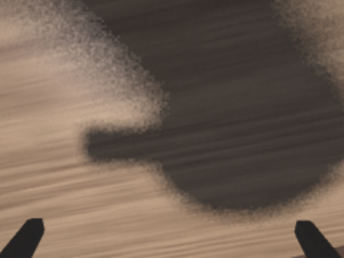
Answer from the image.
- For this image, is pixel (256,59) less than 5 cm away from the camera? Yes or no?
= no
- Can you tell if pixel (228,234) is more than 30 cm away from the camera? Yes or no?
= no
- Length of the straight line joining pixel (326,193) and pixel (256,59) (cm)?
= 7.2
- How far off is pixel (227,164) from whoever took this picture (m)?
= 0.125
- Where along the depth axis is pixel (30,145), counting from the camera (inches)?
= 4.7
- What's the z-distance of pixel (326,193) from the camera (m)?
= 0.132
